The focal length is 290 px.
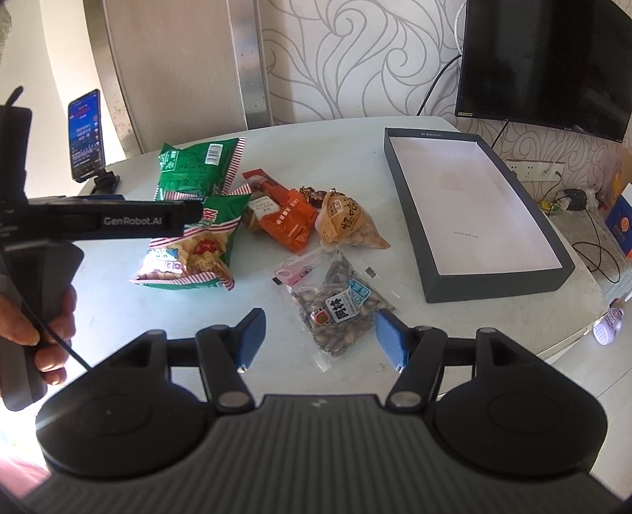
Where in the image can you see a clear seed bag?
(340, 312)

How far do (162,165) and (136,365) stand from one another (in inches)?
13.17

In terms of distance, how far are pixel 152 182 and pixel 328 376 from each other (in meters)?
0.434

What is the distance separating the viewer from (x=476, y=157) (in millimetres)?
434

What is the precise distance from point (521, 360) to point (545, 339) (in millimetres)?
229

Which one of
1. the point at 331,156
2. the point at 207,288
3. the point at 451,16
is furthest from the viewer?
the point at 451,16

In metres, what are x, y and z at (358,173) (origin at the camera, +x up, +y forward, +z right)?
(0.103, 0.417, 0.054)

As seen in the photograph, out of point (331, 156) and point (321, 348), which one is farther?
point (331, 156)

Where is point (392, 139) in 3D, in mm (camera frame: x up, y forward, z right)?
(170, 448, 118)

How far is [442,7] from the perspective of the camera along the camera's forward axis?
482 mm

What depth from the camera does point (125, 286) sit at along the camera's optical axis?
0.946 ft

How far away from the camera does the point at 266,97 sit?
580 mm

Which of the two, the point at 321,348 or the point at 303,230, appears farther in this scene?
the point at 303,230

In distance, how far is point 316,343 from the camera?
0.778 ft

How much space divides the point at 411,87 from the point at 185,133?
0.568 m

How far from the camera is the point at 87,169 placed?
386mm

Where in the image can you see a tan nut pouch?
[348, 225]

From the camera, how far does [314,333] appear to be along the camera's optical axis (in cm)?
23.8

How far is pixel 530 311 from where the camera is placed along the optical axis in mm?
238

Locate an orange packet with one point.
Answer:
(288, 225)

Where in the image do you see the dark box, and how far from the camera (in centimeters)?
[553, 241], 25.8 centimeters
